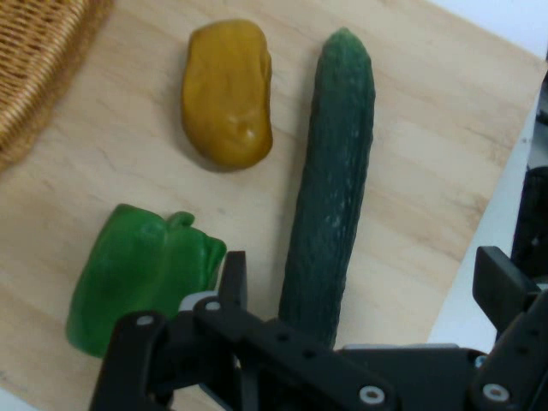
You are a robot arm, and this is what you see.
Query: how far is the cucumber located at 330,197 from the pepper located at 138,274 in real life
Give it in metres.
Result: 0.112 m
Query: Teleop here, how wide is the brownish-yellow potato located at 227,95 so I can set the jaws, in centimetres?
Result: 5.1 cm
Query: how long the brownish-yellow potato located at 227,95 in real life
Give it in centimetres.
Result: 8.8 cm
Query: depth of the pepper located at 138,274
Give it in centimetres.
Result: 24.7 cm
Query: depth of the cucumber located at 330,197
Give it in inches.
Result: 11.4 in
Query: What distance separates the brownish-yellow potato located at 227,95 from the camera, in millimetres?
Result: 291 mm
